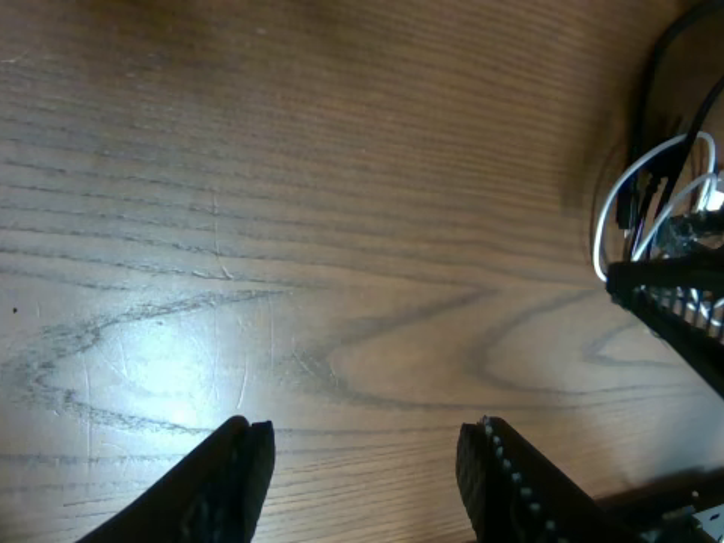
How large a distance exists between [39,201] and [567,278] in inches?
10.05

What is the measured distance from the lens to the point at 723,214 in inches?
8.80

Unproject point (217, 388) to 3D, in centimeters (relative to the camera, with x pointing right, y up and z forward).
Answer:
(-6.3, -5.1, 21.5)

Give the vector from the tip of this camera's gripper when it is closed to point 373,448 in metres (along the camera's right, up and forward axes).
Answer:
(0.006, -0.064, 0.174)

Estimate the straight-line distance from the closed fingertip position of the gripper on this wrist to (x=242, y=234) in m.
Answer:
0.119

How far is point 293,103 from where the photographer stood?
0.182 metres

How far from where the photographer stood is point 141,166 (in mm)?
170

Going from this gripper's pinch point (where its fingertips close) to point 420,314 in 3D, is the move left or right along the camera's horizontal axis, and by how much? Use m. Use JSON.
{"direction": "right", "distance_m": 0.029}

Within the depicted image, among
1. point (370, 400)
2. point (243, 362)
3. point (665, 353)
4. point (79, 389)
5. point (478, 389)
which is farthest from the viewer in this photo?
point (665, 353)

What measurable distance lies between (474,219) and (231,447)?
18.1 centimetres

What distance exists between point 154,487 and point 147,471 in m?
0.176

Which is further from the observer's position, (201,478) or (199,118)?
(199,118)

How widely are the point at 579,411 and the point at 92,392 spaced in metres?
0.300

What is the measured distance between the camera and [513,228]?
0.816 ft

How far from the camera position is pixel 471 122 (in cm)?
21.6

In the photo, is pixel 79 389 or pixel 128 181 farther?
pixel 79 389

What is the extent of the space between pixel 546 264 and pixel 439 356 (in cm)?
7.8

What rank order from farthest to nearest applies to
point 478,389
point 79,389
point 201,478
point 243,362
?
1. point 478,389
2. point 243,362
3. point 79,389
4. point 201,478

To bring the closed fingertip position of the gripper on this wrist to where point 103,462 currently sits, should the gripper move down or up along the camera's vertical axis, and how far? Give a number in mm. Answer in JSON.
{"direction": "down", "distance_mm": 47}

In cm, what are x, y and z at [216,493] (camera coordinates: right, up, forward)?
(-2.2, -3.3, 7.3)

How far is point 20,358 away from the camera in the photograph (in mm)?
178

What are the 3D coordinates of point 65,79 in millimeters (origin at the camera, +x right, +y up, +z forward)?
(-92, 60, 152)

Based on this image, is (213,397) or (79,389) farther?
(213,397)

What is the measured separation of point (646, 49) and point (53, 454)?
0.326 m

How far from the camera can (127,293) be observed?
0.184 m

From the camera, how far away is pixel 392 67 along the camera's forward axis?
192mm

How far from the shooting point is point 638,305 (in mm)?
206
